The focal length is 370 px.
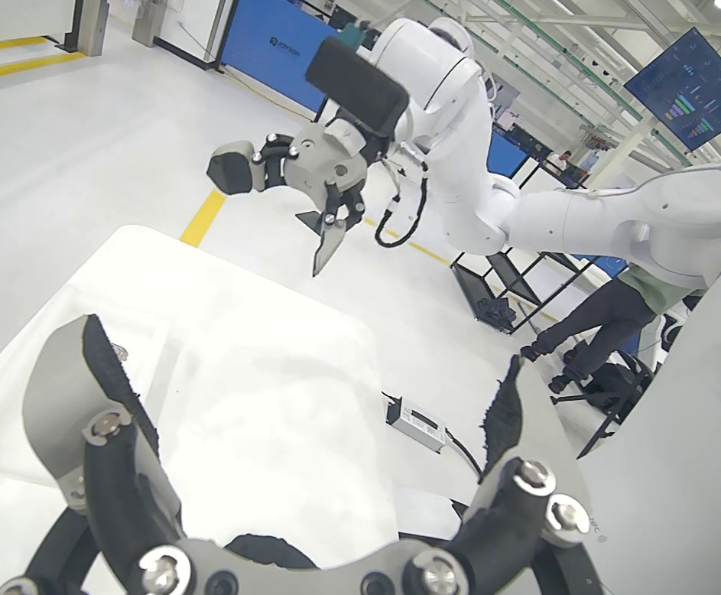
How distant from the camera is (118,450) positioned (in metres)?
0.065

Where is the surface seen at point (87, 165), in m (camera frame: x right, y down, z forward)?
(-1.449, -0.721, 1.792)

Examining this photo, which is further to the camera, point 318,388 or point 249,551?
point 318,388

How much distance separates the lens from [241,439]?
49.3 centimetres

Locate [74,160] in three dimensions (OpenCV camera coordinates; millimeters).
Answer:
(-1508, -746, 1766)

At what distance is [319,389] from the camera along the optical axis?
652mm

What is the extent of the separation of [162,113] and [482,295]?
2966 mm

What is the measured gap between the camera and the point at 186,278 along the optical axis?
67.4cm

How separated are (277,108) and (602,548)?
16.806 ft

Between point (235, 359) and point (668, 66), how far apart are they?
4.601 metres

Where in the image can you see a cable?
(465, 451)

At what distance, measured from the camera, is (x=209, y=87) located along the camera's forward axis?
12.699ft

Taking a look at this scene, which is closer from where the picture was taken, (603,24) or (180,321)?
(180,321)

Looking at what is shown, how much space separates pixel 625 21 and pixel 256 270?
17.032 feet

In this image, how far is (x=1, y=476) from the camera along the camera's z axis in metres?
0.298

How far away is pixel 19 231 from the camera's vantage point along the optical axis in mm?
1251

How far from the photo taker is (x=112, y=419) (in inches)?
2.73

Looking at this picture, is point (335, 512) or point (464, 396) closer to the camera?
point (335, 512)
